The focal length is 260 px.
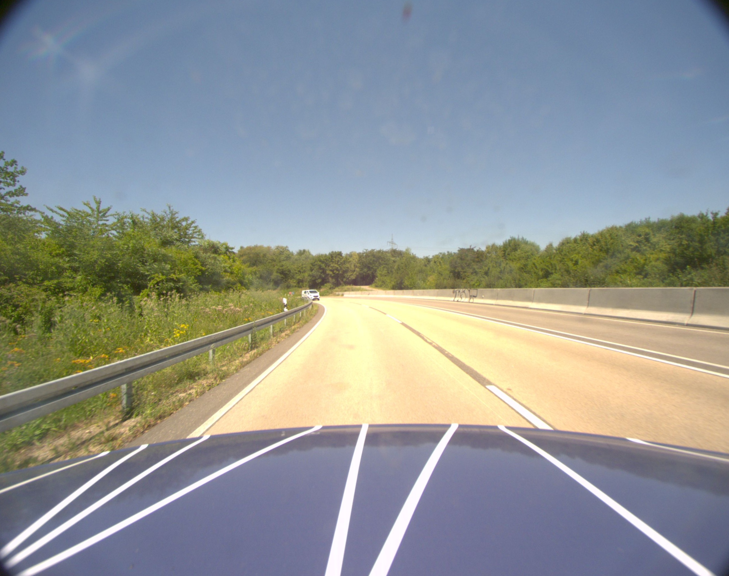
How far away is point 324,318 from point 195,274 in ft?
31.4

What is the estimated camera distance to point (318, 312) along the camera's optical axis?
20.8m

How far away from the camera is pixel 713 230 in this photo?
2122cm

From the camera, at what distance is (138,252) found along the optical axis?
1422 cm

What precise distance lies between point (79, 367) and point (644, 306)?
15.9m

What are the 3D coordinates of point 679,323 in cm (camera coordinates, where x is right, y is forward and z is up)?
(981, 813, -111)

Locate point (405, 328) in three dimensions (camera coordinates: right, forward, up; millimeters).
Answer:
(1677, 10649, -1656)

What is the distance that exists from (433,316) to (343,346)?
26.2 ft

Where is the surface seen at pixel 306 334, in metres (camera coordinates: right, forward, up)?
(-2.22, 10.26, -1.83)

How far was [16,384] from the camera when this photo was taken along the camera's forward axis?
12.5ft

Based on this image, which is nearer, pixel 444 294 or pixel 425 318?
pixel 425 318

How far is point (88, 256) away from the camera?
11160 mm

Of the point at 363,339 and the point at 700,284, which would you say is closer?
the point at 363,339

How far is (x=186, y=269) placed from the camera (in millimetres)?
18406

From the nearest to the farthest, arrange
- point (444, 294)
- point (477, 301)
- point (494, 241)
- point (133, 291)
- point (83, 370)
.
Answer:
point (83, 370), point (133, 291), point (477, 301), point (444, 294), point (494, 241)

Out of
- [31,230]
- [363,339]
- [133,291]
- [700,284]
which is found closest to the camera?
[363,339]

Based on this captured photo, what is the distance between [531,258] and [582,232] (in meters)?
11.1

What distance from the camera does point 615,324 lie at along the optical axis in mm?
9477

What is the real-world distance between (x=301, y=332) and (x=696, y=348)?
11237 millimetres

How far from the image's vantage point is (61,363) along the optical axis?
4299 mm

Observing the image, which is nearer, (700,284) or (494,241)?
(700,284)

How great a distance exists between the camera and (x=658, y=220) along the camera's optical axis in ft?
128

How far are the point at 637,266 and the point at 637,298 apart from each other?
91.1 feet
